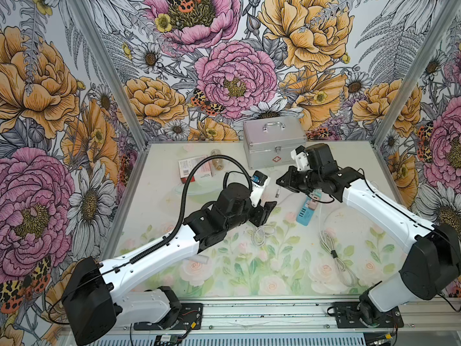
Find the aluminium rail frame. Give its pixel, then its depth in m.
(252, 326), 0.743 m
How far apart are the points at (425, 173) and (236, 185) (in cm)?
79.0
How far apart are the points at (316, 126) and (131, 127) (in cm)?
89.2
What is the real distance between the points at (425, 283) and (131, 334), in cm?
77.9
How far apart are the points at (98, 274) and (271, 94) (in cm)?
88.6
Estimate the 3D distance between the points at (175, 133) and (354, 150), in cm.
89.8
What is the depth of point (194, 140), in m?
1.273
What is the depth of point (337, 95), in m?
1.070
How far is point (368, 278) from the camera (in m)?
0.831
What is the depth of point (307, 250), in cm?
89.5
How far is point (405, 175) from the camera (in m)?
1.063
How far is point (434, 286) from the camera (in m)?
0.441
